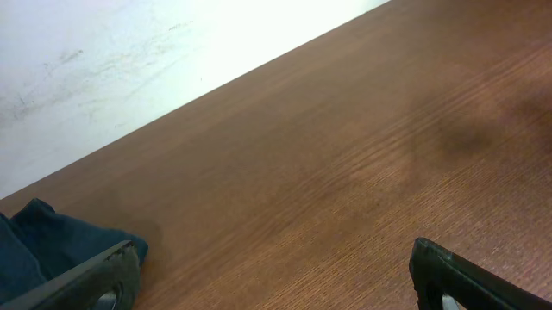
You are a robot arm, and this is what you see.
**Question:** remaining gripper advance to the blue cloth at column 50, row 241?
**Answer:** Approximately 159mm.

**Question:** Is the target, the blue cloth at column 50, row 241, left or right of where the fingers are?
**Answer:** For the blue cloth at column 50, row 241, it's left.

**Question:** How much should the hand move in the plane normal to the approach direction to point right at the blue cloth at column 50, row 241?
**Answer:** The gripper should go 247mm to the left and 146mm down.

